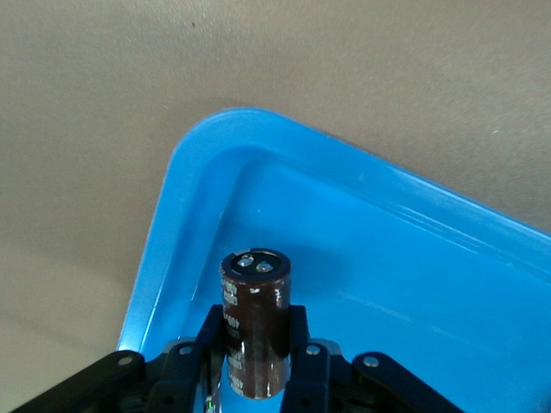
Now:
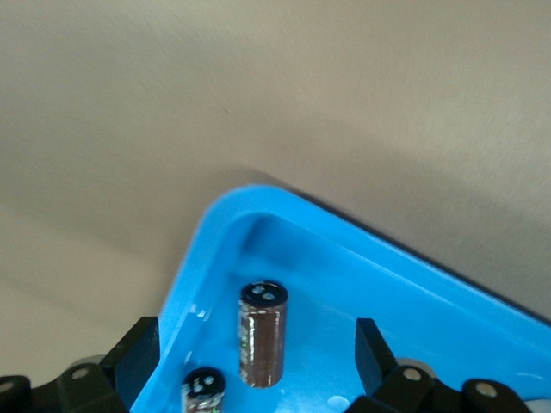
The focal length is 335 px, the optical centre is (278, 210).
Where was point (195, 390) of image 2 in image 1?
hidden
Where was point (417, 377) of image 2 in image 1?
on the gripper
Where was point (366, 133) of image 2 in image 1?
[378, 35]
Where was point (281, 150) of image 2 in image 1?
[268, 70]
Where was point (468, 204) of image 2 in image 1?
[520, 122]
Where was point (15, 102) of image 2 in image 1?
out of view
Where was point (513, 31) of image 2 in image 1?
out of view
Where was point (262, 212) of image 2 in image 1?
[244, 143]
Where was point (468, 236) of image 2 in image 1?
[521, 166]
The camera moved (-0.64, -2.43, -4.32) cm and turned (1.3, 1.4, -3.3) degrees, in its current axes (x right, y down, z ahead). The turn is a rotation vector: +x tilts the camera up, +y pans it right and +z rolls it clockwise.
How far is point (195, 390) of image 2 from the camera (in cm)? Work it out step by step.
Match in image 1: hidden, so can't triangulate
Depth ≈ 22.7 cm
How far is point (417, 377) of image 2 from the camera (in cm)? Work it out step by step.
Match in image 1: it moves with the camera, so can't triangulate
Depth ≈ 10.2 cm
